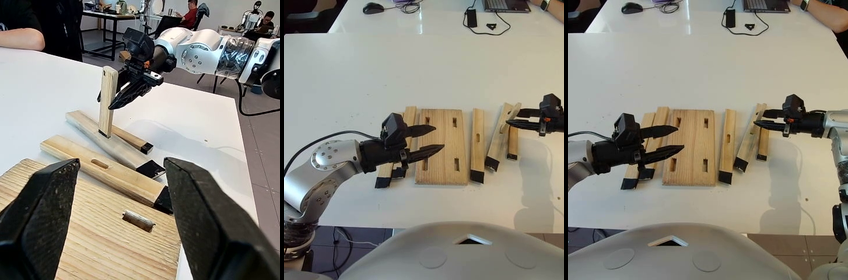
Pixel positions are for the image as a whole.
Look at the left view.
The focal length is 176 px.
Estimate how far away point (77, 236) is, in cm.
18.3
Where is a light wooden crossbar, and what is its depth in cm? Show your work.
Position in the image: (107, 99)
Edge pixels: (104, 136), (111, 67)
Apparent size = sqrt((111 - 104)^2 + (136 - 67)^2) = 69 px
Real size ≈ 11.6 cm
Depth = focal length * real size / apparent size = 176 * 11.6 / 69 = 29.6 cm
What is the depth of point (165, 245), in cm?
18.8
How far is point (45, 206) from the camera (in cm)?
6.2
